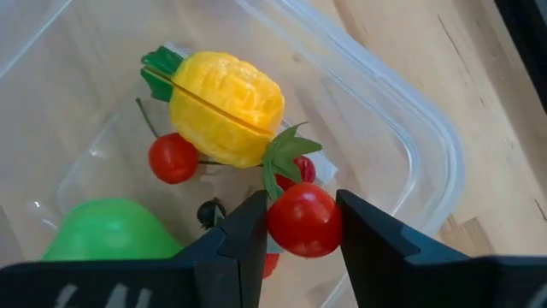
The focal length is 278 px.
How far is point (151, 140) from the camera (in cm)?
16.1
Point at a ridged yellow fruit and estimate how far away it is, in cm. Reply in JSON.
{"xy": [227, 106], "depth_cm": 11.8}
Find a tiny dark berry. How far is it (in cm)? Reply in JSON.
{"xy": [209, 211], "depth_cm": 15.3}
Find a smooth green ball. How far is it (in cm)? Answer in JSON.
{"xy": [112, 231], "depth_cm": 11.9}
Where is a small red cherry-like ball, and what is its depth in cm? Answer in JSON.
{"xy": [172, 158], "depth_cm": 13.3}
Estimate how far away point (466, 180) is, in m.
0.176
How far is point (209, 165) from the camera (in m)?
0.160
